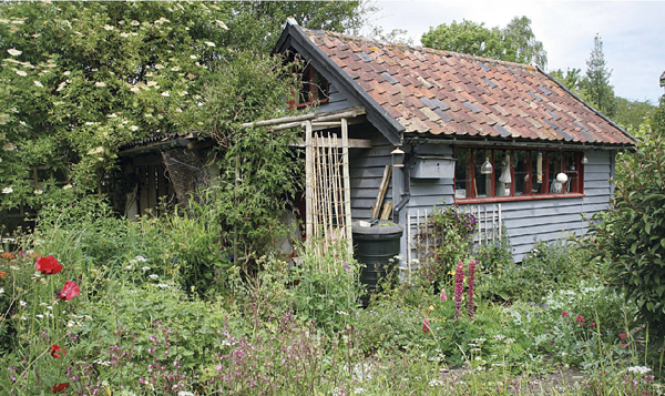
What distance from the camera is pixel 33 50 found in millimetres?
9867

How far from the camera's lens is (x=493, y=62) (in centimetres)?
1210

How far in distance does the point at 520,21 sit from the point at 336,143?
1439 inches

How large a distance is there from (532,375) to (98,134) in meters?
8.50

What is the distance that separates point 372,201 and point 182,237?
3427mm

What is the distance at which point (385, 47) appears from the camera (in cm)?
1000

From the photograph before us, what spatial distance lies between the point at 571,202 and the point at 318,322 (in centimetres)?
818

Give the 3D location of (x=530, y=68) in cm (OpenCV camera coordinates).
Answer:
(569, -373, 1317)

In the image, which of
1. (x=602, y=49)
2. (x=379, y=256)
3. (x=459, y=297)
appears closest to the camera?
(x=459, y=297)

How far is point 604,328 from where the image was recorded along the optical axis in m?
4.44

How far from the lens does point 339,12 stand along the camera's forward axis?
66.3ft

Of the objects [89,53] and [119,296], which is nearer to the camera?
[119,296]

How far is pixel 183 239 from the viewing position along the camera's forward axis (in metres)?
5.74

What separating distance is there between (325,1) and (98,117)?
1286 centimetres

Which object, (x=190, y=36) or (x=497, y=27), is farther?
(x=497, y=27)

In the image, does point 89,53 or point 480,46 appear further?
point 480,46

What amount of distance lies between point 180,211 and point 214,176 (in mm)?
1292

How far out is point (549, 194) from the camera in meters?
10.1

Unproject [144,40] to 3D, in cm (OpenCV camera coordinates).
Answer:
(-471, -395, 1150)

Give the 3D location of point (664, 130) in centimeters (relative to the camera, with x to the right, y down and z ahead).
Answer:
(918, -187, 1267)

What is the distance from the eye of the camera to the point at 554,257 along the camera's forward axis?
8812mm

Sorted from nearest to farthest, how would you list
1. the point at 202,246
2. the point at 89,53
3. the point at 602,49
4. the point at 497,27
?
the point at 202,246 < the point at 89,53 < the point at 602,49 < the point at 497,27

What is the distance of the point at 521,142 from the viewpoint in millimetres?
8789
